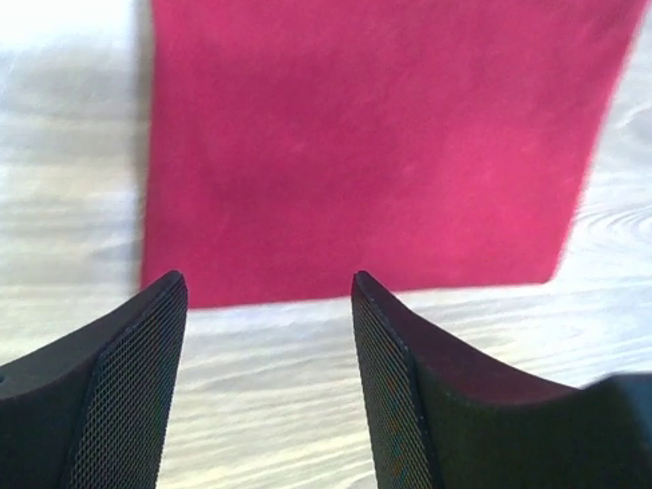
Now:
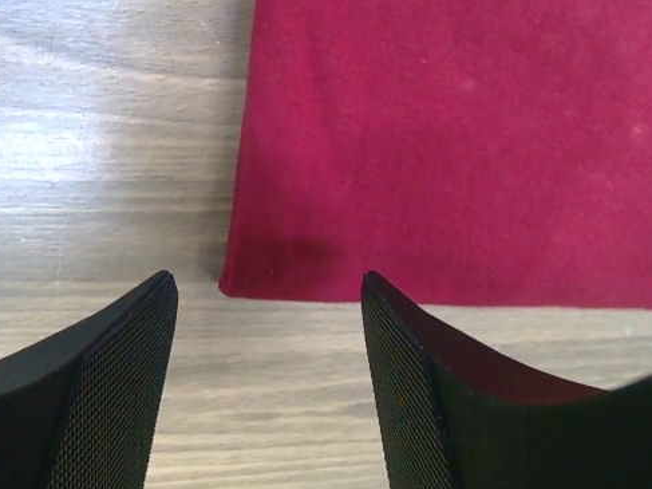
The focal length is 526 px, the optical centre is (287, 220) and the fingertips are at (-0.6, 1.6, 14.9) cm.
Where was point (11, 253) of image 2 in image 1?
out of view
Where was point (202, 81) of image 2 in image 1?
[82, 122]
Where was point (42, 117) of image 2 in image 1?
out of view
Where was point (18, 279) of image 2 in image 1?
out of view
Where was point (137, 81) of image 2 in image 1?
[27, 123]
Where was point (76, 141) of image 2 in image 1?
out of view
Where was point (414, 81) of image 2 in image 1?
[262, 147]
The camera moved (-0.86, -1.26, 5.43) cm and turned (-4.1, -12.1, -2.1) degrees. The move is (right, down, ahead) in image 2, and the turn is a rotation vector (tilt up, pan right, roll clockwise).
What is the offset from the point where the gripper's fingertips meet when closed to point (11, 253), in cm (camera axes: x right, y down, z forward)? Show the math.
Same point in image 1: out of view, so can't triangulate
Depth by eye ≈ 16.0 cm
Right of the camera = (x - centre x) × depth / focal length = (11 - 287) × 16.0 / 526 = -8.4 cm
Down from the camera = (y - centre y) × depth / focal length = (253 - 220) × 16.0 / 526 = 1.0 cm
From the fingertips = (right, down, depth) - fingertips = (-8.4, 1.0, 16.0) - (-0.6, 1.6, 14.9) = (-7.8, -0.6, 1.1) cm
Between the fingers? no
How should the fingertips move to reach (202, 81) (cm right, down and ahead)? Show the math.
Same point in image 1: (82, 122)
Lens distortion: small
Corrected for the turn = (82, 122) rotated by (4.1, 12.1, 2.1) degrees = (204, 84)
Parallax in y = 84 - 81 = 3 px, too small to triangulate
Depth by eye ≈ 14.7 cm
Right of the camera = (x - centre x) × depth / focal length = (202 - 287) × 14.7 / 526 = -2.4 cm
Down from the camera = (y - centre y) × depth / focal length = (81 - 220) × 14.7 / 526 = -3.9 cm
From the fingertips = (right, down, depth) - fingertips = (-2.4, -3.9, 14.7) - (-0.6, 1.6, 14.9) = (-1.8, -5.5, -0.2) cm
Between the fingers? no
